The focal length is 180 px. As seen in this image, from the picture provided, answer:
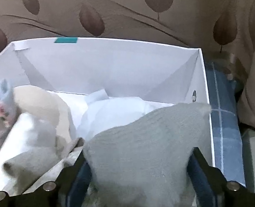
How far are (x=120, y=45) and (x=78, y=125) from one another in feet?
0.44

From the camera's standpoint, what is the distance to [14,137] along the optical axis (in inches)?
5.60

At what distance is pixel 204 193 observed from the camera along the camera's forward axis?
7.6 cm

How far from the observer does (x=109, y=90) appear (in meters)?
0.30

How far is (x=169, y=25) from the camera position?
33.3 centimetres

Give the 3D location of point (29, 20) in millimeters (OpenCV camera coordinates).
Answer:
(-258, -213, 385)

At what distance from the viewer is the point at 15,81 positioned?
27.9 cm

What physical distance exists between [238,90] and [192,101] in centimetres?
21.4

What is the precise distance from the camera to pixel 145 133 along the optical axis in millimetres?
100

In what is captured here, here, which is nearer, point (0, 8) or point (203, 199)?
point (203, 199)

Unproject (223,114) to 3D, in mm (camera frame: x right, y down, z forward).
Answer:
(162, 19, 277)

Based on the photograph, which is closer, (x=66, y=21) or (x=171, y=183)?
(x=171, y=183)

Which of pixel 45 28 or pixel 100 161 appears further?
pixel 45 28

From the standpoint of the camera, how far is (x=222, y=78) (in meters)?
0.35

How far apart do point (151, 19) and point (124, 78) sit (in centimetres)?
14.9

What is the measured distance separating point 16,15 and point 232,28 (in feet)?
1.69

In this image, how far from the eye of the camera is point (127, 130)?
10.3 centimetres
